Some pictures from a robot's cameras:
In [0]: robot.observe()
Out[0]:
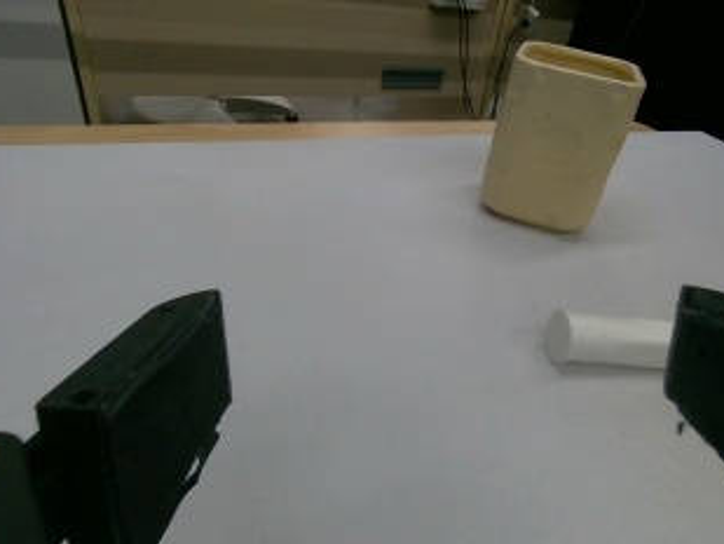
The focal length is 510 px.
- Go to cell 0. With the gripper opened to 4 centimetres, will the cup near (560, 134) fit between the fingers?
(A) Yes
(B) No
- (B)
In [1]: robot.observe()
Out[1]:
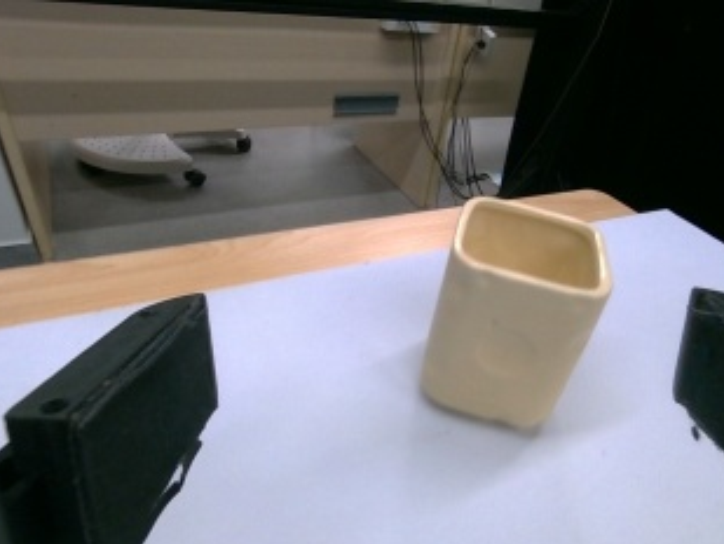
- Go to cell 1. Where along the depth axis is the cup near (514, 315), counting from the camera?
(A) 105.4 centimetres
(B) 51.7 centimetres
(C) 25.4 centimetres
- (C)
